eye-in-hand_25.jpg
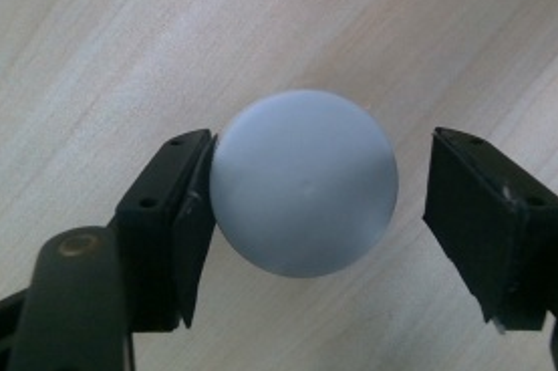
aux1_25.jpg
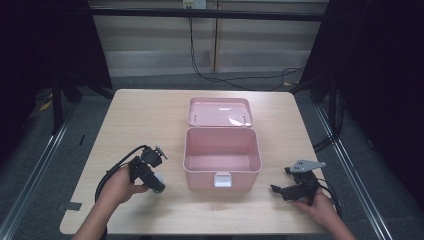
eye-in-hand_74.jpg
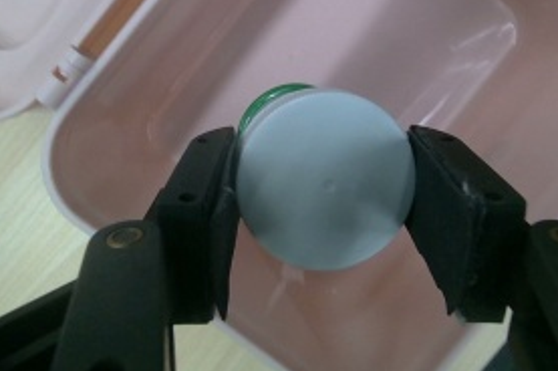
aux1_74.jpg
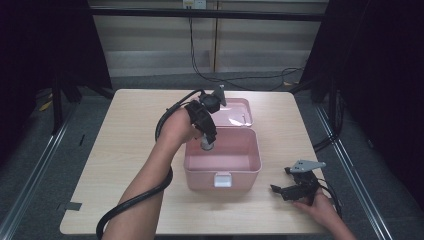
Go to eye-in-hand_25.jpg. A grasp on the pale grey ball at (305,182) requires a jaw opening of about 40mm.
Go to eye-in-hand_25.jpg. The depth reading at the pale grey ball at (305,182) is 90mm.
